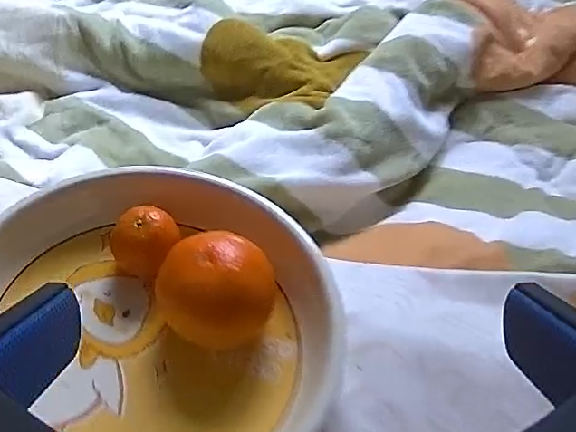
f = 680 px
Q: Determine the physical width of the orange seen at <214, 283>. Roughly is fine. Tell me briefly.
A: Approximately 5 cm.
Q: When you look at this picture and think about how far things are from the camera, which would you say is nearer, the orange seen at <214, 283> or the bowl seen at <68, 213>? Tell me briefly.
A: I'd say the orange.
